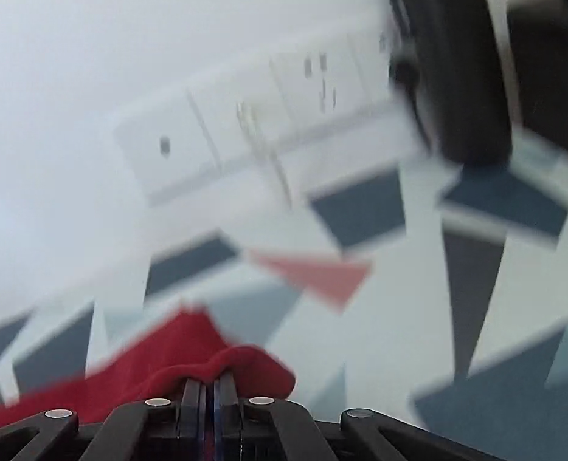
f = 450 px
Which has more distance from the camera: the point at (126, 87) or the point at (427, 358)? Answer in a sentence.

As for the point at (427, 358) and the point at (126, 87), the farther away is the point at (126, 87).

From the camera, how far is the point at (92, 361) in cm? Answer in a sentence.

The range from the camera to the point at (92, 361) is 36.4 centimeters.

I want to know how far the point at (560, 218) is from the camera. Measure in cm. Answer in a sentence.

The camera's distance to the point at (560, 218) comes out to 32.5 centimeters.

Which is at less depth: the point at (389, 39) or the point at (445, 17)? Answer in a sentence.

Looking at the point at (389, 39) and the point at (445, 17), what sits nearer the lens is the point at (445, 17).

